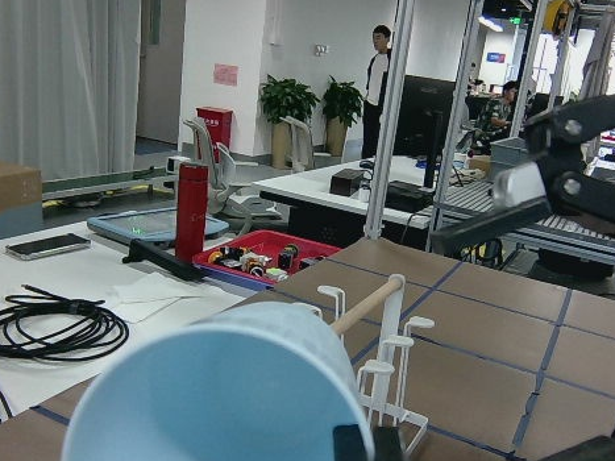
Could you figure out which of point (298,349) and point (16,109) is farther away?
Answer:
Point (16,109).
Is distance camera to point (328,451) smaller than 0.33 m?
Answer:
Yep.
Can you see whether point (98,426) or point (497,297) is farther from the camera?
Answer:
Point (497,297).
